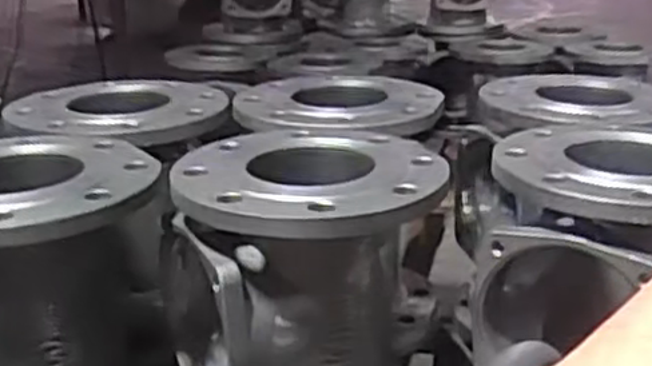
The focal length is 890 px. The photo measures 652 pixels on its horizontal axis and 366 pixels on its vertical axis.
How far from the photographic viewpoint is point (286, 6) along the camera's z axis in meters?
2.074

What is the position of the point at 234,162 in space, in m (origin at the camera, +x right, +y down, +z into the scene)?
(-0.074, -0.017, 0.727)

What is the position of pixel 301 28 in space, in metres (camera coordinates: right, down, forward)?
(-0.056, -0.357, 2.068)

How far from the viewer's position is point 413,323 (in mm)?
941

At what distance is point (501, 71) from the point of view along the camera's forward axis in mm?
1816

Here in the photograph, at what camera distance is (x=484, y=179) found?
1.015 m

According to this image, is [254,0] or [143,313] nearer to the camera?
[143,313]

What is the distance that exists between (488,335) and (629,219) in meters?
0.159

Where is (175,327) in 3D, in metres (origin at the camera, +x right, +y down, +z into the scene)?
(-0.132, 0.128, 0.792)

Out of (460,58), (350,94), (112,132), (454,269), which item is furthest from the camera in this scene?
(460,58)

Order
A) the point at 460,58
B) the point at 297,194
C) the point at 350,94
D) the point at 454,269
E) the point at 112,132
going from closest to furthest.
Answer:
the point at 297,194 < the point at 112,132 < the point at 350,94 < the point at 454,269 < the point at 460,58

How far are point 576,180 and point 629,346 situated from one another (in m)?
0.377

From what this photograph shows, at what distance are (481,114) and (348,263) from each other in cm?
34.4

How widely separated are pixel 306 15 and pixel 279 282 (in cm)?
154.2

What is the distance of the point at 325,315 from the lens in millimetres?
680

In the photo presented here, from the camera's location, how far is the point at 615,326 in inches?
12.72

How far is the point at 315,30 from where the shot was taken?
6.783ft

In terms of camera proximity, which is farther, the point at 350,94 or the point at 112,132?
the point at 350,94

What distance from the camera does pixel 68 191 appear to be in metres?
0.659

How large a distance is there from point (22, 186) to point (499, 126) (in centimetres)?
48.3

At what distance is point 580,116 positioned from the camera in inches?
33.31

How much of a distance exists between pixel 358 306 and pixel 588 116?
1.043 feet

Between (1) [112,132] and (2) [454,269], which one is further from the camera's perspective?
(2) [454,269]
